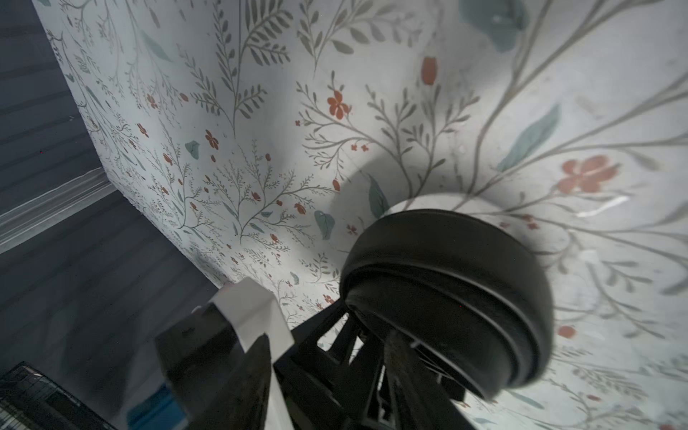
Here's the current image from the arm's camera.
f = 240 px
Operator: Relative to the camera, is the spot at (63, 409) nearer than the spot at (67, 33)? (yes/no)
Robot: No.
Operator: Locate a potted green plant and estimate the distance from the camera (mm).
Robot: Not visible.
Operator: What's the distance from my viewpoint to the belt at (446, 305)?
Robot: 101 millimeters.
Operator: Say the depth of the spot at (168, 311).
Robot: 581 millimeters.
